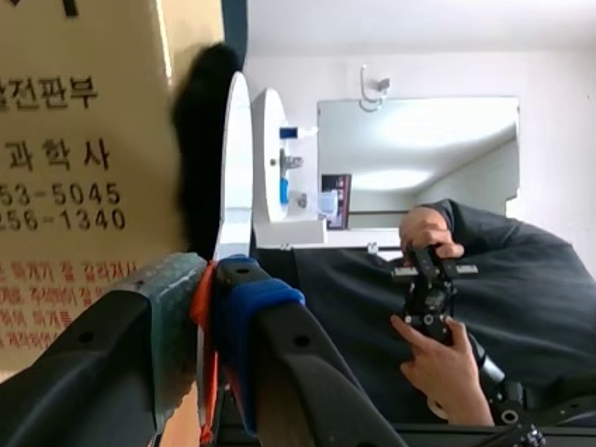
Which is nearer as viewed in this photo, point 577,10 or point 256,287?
point 256,287

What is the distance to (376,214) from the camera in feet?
9.708

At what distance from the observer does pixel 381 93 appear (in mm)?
2548

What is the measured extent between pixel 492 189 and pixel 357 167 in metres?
0.689

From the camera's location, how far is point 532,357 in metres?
0.910

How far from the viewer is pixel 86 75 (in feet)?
0.418

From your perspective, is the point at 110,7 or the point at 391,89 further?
the point at 391,89

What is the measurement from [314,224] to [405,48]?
3.005 ft

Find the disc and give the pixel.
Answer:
(236, 155)

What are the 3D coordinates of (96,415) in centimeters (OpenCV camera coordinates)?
(-2.8, 2.6, 7.2)

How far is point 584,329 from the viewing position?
936mm

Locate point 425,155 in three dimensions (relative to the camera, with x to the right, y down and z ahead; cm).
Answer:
(64.7, -34.5, 289.2)

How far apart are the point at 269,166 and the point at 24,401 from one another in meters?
2.230

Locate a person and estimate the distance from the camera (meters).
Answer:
[506,309], 0.945 meters

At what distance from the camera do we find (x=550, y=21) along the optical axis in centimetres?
226.8

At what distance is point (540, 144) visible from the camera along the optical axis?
246.1 centimetres

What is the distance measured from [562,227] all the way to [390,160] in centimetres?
89.6

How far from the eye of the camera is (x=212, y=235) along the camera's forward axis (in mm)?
153
